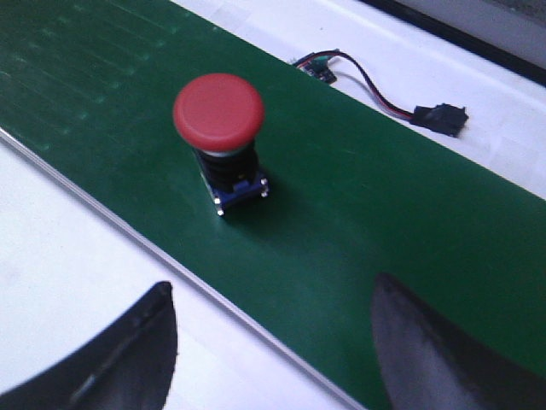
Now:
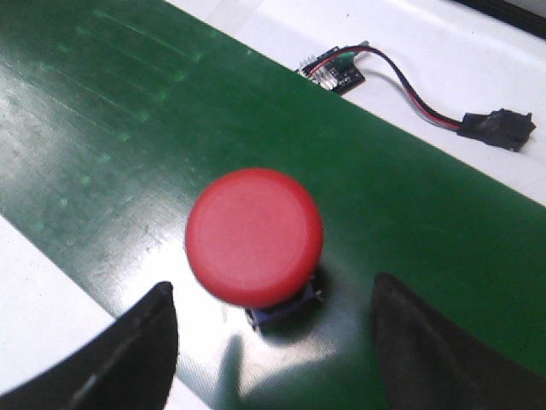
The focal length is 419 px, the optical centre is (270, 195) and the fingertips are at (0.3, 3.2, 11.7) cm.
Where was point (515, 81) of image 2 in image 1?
[454, 84]
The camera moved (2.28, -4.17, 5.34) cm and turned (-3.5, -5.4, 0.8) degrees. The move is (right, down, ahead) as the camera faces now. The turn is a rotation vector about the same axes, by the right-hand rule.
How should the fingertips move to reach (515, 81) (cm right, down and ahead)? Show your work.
Match in image 1: (454, 84)
Lens distortion: small
Without the rotation = (454, 84) rotated by (3.5, 5.4, -0.8) degrees = (506, 47)
Shift in y = 47 − 81 = -34 px
Pixels from centre = 47 − 195 = -148 px
Depth = (focal length × move down − pixels from centre × move ahead) / shift = (419 × (-4.17) − (-148) × 5.34) / (-34) = (-1747.23 − (-790.32)) / (-34) = -956.91 / (-34) = 28.1 cm
Right of the camera ≈ 16.2 cm
Down from the camera ≈ -7.6 cm
From the fingertips = (right, down, depth) − fingertips = (16.2, -7.6, 28.1) − (0.3, 3.2, 11.7) = (15.9, -10.8, 16.4) cm
Is that point where the fingertips would close? no
